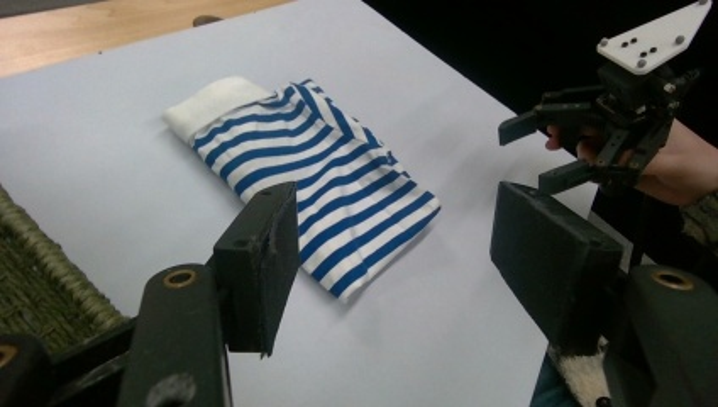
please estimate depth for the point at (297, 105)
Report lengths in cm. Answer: 36.1 cm.
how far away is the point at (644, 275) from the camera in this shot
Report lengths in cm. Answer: 6.5 cm.
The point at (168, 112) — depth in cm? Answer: 30.7 cm.
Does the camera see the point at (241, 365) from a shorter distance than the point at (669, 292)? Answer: No.
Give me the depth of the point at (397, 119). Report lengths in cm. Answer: 44.7 cm.
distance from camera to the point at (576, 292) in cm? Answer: 7.2 cm.
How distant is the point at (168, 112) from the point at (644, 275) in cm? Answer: 33.3 cm.
